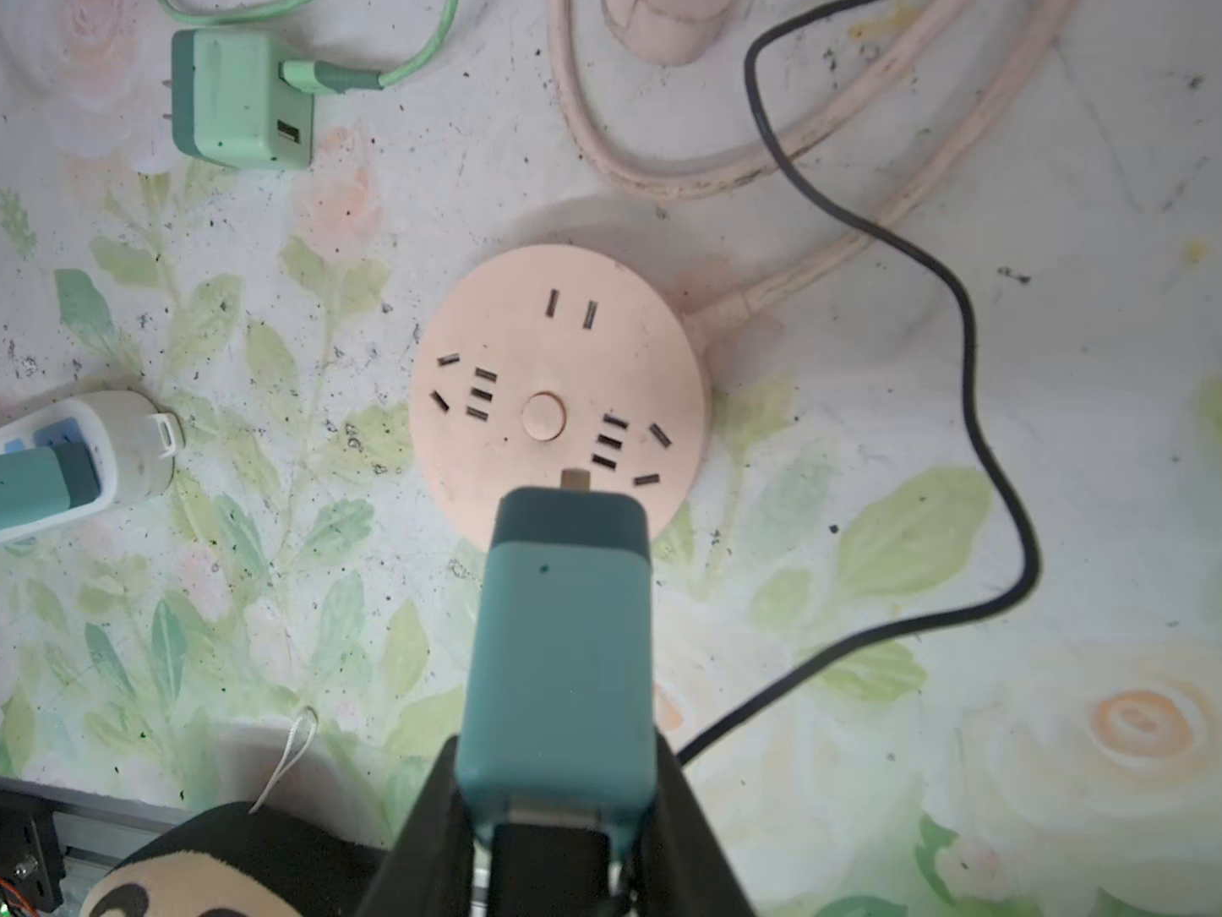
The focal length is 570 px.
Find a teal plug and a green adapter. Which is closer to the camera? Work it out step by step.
Teal plug: at (9, 488), depth ≈ 22.7 cm
Green adapter: at (241, 119), depth ≈ 20.6 cm
Comparison: 20.6 < 22.7
Closer: green adapter
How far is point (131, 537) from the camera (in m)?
0.30
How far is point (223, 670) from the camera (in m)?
0.29
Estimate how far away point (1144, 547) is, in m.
0.16
